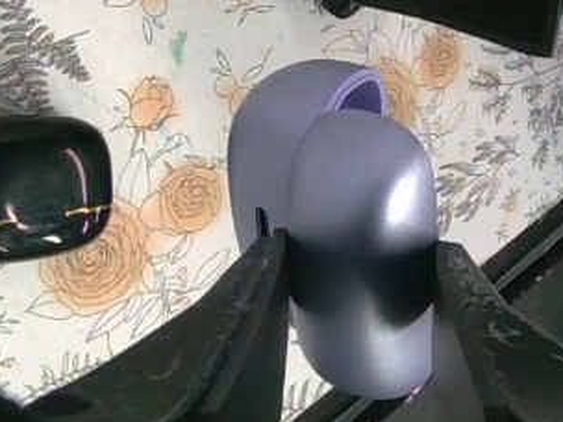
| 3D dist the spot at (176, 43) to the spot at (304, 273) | 17.6 cm |
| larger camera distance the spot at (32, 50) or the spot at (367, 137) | the spot at (32, 50) |
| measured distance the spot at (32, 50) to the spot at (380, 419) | 23.7 cm |
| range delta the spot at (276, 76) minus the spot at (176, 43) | -13.6 cm |
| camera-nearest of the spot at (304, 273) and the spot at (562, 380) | the spot at (562, 380) |
